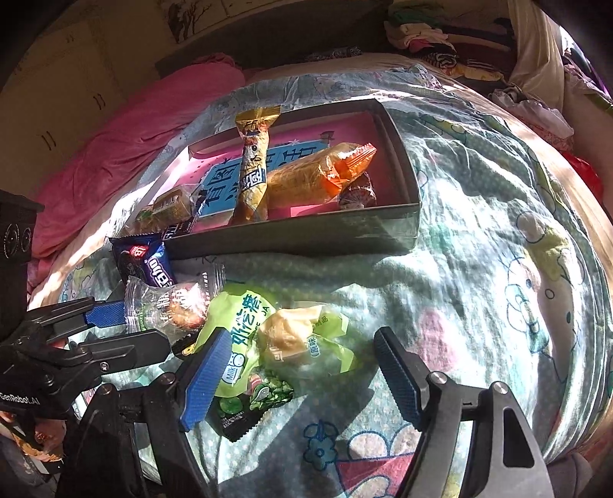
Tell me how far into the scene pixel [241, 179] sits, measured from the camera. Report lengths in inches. 6.1 in
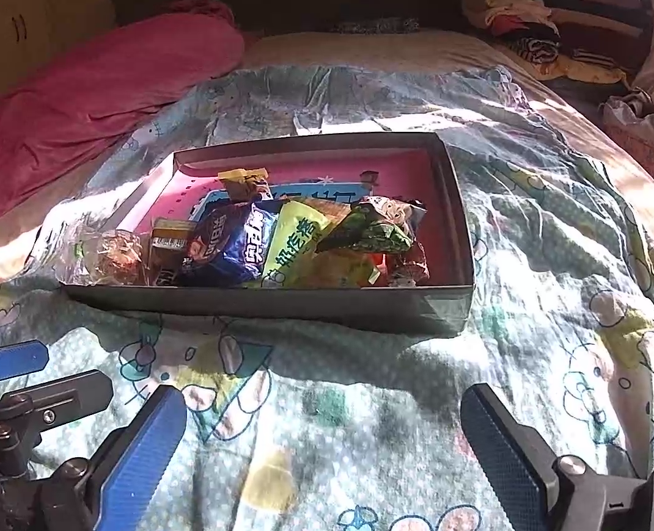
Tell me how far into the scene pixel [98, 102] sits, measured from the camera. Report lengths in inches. 24.5 in
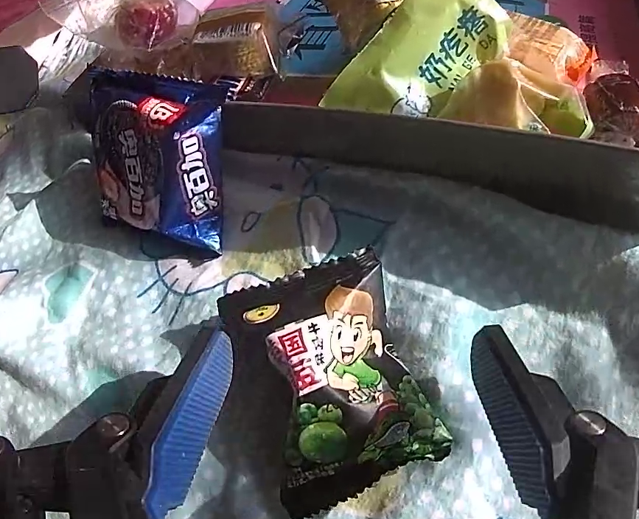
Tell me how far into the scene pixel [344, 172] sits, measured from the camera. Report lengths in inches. 6.6 in
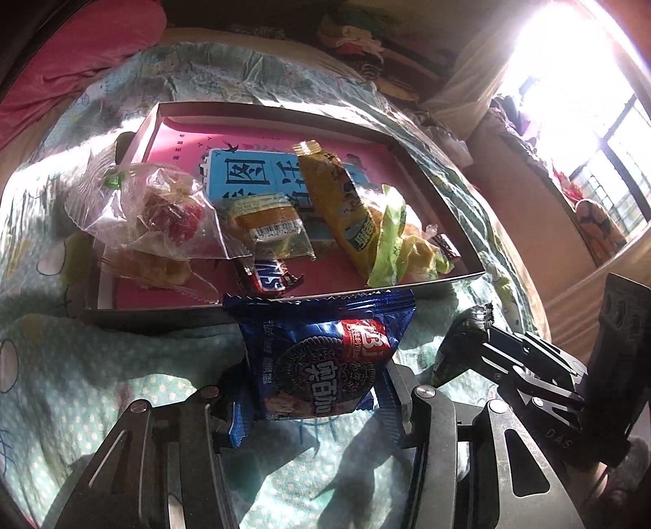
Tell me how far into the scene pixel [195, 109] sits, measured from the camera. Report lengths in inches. 7.6 in
